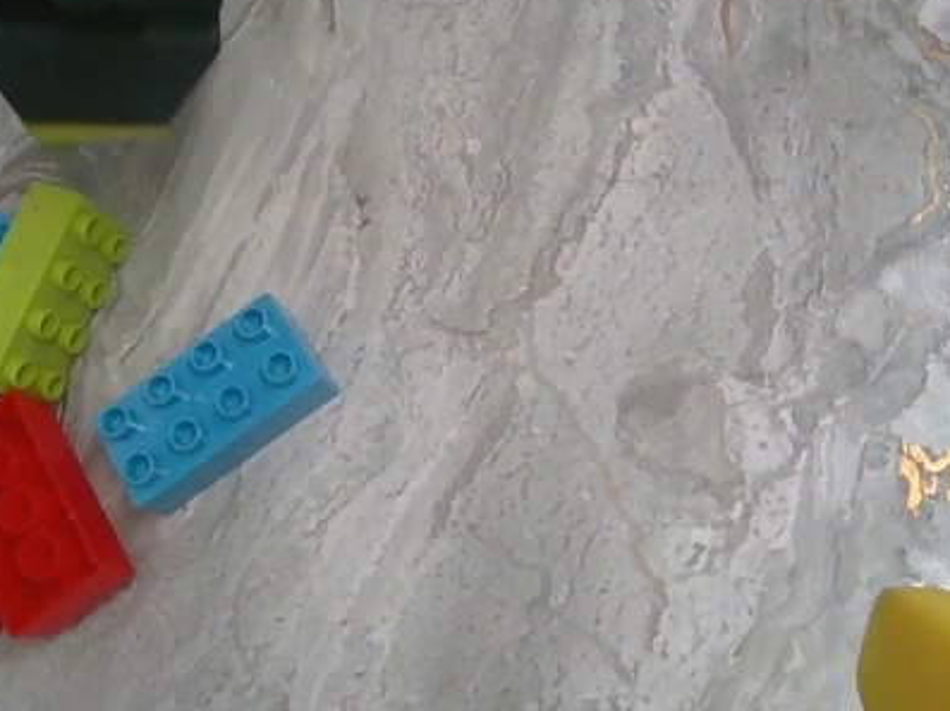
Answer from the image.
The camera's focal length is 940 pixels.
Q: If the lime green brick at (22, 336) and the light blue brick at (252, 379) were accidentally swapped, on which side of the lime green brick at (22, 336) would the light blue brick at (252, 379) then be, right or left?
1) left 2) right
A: 1
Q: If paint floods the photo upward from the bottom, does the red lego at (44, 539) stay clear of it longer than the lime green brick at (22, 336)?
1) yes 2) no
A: 2
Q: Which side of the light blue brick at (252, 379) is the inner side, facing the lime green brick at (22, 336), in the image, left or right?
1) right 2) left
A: 2
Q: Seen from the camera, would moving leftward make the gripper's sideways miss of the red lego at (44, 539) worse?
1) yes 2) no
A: 2
